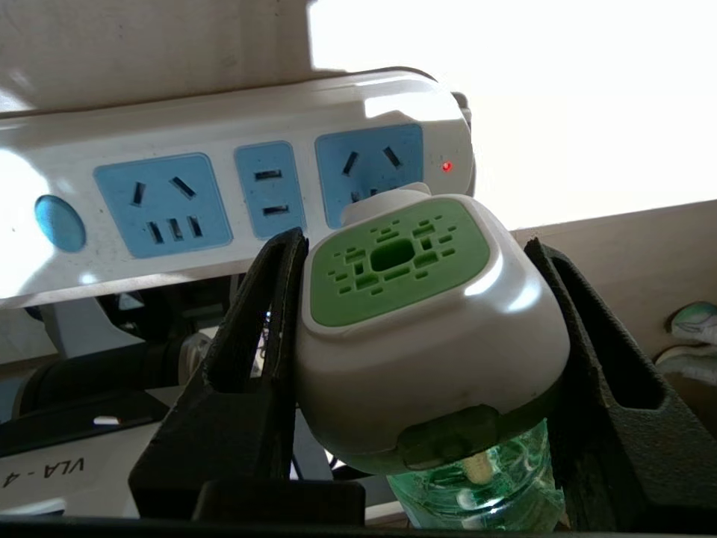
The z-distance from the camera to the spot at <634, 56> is 6.7 inches.
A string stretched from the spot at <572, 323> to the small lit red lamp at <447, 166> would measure 3.8 inches.
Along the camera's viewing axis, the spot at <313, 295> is 3.7 inches out.
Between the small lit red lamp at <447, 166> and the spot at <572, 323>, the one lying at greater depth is the small lit red lamp at <447, 166>.
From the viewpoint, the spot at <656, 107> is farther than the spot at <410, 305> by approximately 4.0 inches.
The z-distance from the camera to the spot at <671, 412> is 2.7 inches.
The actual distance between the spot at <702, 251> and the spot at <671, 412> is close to 57.0 inches.
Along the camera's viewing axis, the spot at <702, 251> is 48.3 inches out.
